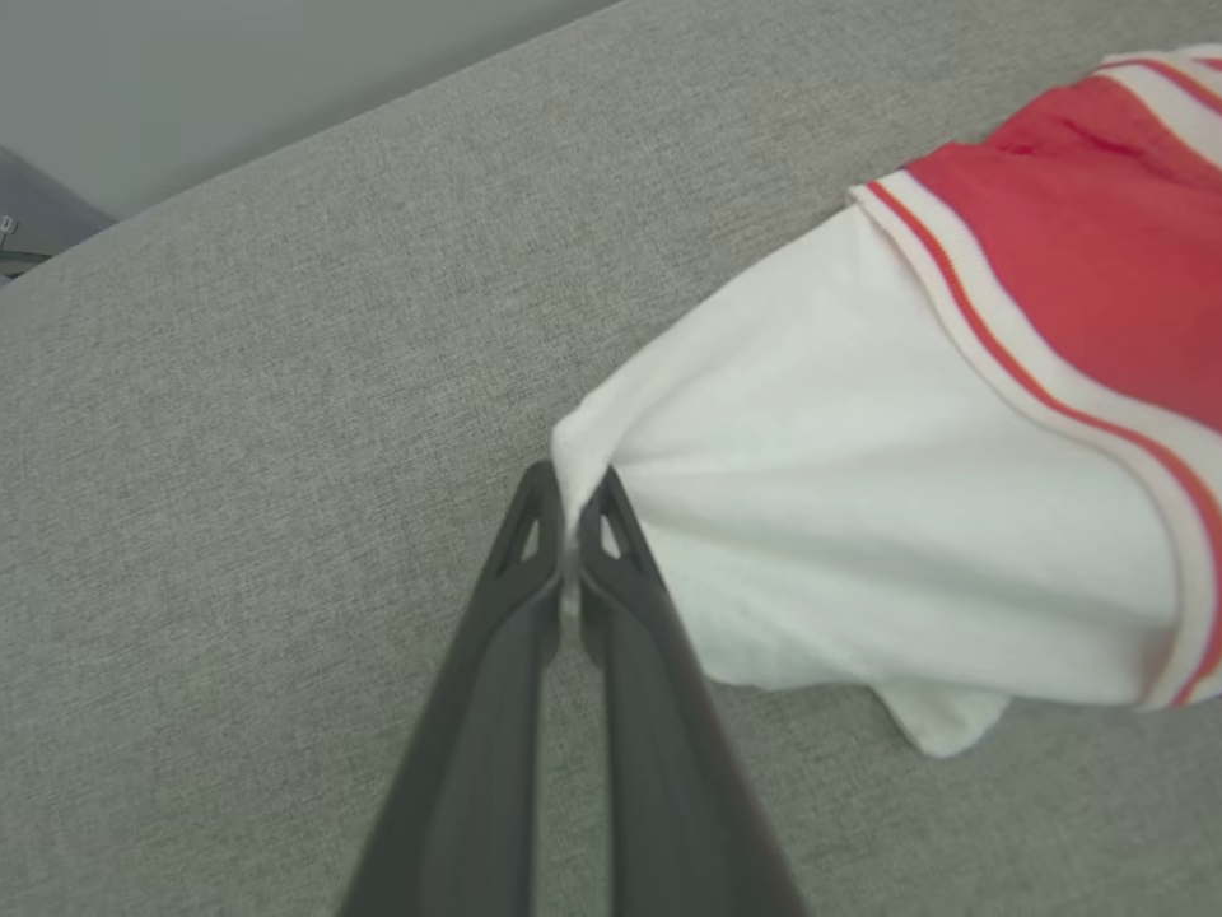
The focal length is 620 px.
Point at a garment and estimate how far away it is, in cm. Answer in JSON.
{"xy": [980, 443], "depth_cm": 13.1}
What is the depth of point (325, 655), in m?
0.147
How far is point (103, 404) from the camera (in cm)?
17.4
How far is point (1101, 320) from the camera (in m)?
0.139
